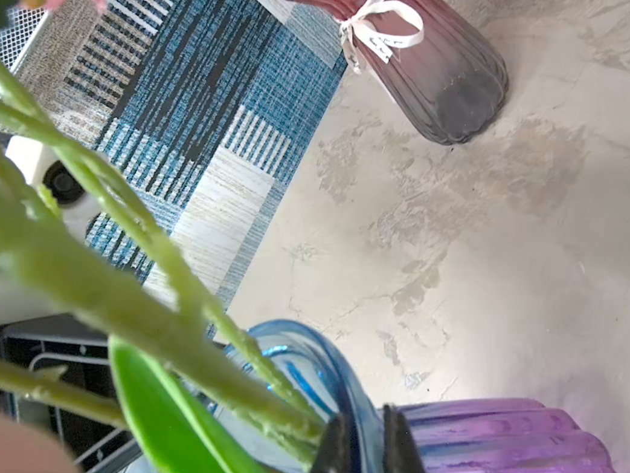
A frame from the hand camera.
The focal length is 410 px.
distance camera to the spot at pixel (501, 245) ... 0.32 m
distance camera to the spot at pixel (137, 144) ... 0.61 m
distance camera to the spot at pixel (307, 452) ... 0.11 m
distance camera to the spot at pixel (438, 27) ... 0.31 m
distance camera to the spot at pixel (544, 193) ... 0.31 m
